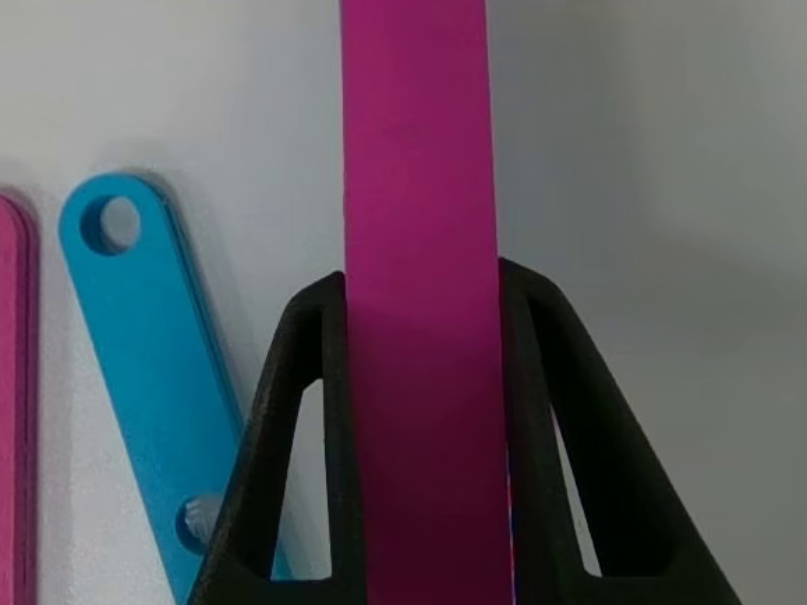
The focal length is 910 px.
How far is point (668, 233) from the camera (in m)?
0.145
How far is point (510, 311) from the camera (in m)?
0.118
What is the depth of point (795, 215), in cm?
14.4
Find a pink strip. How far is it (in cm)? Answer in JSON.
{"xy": [413, 106], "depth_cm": 12.2}
